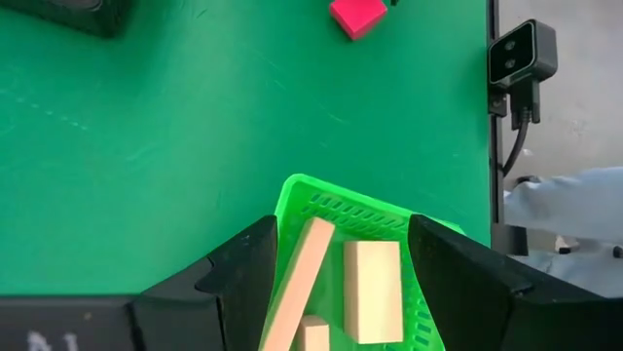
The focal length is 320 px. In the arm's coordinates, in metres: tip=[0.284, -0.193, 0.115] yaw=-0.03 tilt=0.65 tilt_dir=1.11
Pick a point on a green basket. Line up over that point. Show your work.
Green basket: pixel (321, 190)
Where the gripper would land: (289, 242)
Error right in the picture ≈ 0.010 m
Error up in the picture ≈ 0.026 m
Picture right, in the arm's axes = (cos(yaw), sin(yaw)) = (cos(-0.03), sin(-0.03)) = (1.000, -0.030)
Picture up, in the arm's axes = (-sin(yaw), cos(yaw)) = (0.030, 1.000)
Move = error right · picture right + error up · picture up = 0.010 · (1.000, -0.030) + 0.026 · (0.030, 1.000) = (0.011, 0.026) m
New position = tip + move = (0.284, -0.193) + (0.011, 0.026) = (0.295, -0.167) m
Length of the move = √(0.011² + 0.026²) = 0.028 m
Lined up before the move (within 0.02 m)? 0.028 ≥ 0.02, so no
